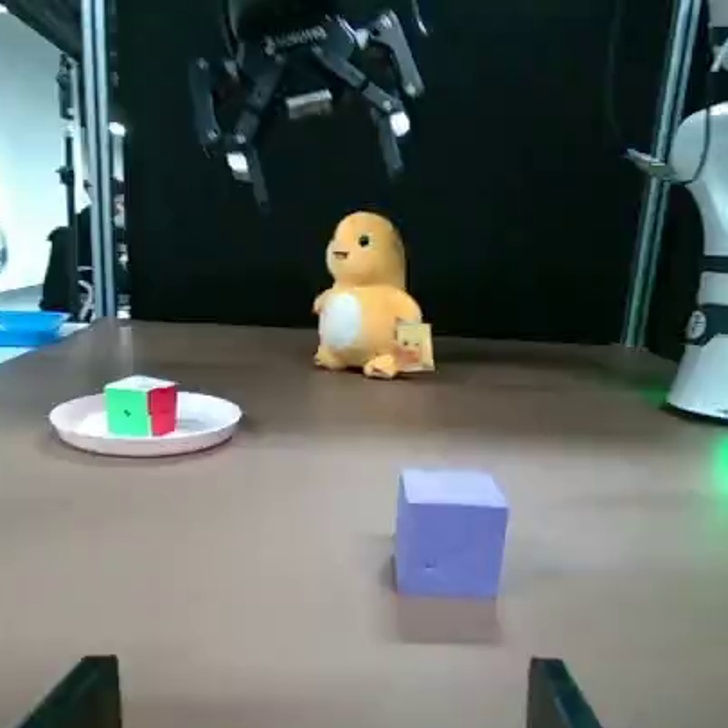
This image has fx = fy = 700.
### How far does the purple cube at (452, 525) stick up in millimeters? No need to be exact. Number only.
61

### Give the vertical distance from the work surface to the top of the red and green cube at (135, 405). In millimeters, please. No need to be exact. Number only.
56

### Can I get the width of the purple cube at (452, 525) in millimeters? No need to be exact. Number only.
62

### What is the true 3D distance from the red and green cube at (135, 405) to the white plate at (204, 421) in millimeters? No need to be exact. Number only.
87

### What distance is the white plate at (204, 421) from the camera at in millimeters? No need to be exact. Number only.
726

